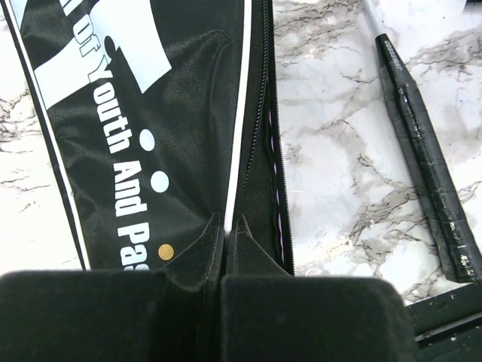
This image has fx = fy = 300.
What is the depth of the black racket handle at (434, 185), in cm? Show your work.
Actual size ≈ 20.6 cm
Endpoints: (382, 34), (468, 281)
Apparent size = sqrt((468 - 382)^2 + (281 - 34)^2) = 262 px
Distance = focal length * actual size / apparent size = 300 * 20.6 / 262 = 23.6 cm
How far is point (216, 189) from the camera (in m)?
0.147
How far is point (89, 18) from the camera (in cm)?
18.5
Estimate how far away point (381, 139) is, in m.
0.248
